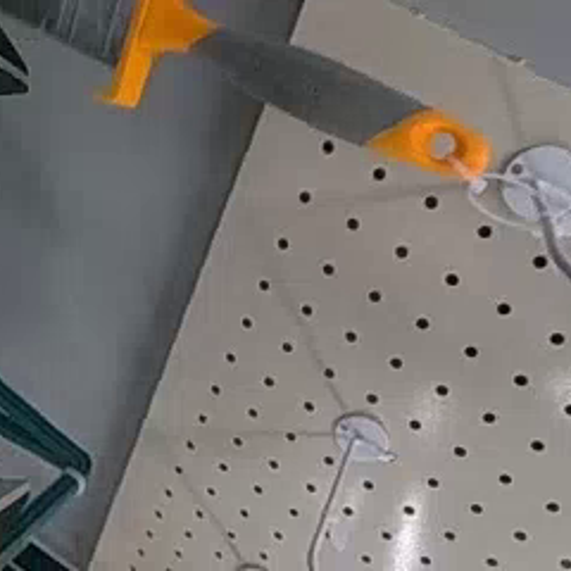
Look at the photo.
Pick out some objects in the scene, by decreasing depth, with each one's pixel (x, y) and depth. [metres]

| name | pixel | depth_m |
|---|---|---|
| metal pegboard hook | [360, 436] | 0.311 |
| orange and gray brush | [329, 96] | 0.182 |

